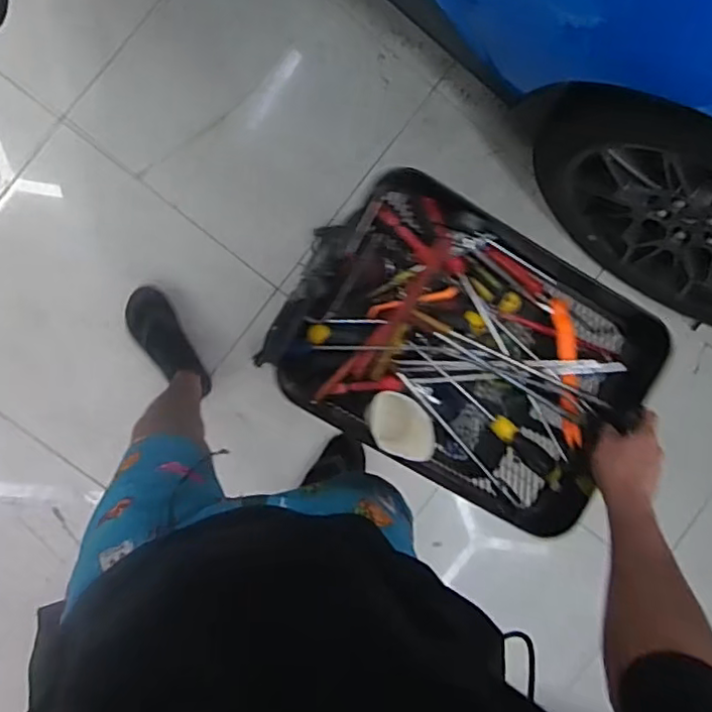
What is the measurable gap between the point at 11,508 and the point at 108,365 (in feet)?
1.279

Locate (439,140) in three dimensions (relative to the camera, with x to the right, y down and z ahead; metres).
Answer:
(0.207, -0.536, 1.564)

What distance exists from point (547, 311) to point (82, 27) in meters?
1.270

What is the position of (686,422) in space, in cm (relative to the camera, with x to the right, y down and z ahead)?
(91.4, 18.2, 176.8)

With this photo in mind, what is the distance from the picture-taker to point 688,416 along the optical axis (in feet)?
5.739

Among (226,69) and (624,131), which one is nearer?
(624,131)

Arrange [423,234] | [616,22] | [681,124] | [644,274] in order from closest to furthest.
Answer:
1. [423,234]
2. [681,124]
3. [616,22]
4. [644,274]

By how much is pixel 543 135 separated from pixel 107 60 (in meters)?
0.998

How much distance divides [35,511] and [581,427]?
4.035 feet

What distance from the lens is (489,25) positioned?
4.173 ft

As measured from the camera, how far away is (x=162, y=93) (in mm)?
1475

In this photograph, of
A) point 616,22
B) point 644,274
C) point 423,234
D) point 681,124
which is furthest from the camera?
point 644,274

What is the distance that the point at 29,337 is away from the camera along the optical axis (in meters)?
1.445

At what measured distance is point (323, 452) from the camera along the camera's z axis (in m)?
1.435

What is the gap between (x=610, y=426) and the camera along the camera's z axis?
794mm

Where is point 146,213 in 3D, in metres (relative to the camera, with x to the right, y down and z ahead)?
(-0.493, -0.336, 1.473)

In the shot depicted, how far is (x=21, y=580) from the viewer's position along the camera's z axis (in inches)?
56.06

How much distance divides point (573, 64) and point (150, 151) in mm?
972

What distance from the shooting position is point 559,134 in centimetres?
126.2

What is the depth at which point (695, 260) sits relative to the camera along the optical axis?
1.313m

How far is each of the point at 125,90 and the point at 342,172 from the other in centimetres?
53.9

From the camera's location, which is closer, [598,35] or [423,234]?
[423,234]

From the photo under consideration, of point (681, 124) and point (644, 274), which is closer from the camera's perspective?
point (681, 124)
